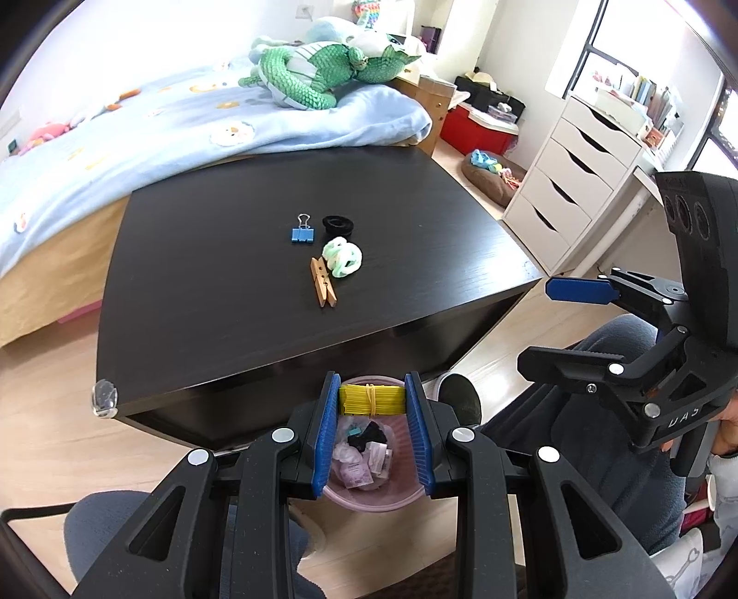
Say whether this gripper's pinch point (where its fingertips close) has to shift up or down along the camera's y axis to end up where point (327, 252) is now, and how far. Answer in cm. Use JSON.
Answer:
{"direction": "up", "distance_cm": 9.8}

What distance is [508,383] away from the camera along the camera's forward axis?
2.332ft

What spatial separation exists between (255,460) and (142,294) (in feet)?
0.968

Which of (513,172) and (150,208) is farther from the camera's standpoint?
(513,172)

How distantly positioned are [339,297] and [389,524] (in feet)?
1.635

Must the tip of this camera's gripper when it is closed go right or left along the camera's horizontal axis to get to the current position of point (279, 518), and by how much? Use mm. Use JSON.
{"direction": "left", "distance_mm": 21}

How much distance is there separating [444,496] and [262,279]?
0.271 meters

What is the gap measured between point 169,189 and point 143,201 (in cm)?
4.9

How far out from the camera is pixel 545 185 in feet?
2.885

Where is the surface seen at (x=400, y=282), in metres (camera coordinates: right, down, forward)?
(0.031, -0.034, 0.314)

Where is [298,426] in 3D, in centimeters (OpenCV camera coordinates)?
(-2.5, 3.8, 8.7)

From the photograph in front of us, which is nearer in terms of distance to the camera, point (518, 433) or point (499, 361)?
point (518, 433)

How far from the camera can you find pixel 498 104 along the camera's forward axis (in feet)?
3.942

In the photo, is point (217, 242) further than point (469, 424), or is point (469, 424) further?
point (469, 424)

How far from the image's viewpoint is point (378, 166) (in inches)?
18.13

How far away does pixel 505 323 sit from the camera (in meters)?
0.823

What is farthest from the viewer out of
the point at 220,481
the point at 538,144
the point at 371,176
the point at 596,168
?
the point at 538,144

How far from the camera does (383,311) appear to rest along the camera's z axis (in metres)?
0.288

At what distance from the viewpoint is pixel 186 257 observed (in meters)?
0.281

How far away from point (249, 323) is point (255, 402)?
0.532 feet

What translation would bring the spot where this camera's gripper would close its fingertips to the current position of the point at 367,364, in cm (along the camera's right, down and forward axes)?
(-0.7, 4.3, 28.6)

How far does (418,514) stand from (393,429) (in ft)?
0.689

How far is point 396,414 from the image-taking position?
0.363 feet

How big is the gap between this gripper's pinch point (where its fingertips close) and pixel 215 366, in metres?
0.169

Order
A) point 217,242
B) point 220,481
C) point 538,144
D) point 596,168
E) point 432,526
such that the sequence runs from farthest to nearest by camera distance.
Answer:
1. point 538,144
2. point 596,168
3. point 432,526
4. point 217,242
5. point 220,481

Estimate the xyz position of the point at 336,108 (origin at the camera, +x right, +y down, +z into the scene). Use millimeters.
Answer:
(-76, -430, 484)

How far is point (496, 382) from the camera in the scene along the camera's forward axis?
2.316 ft
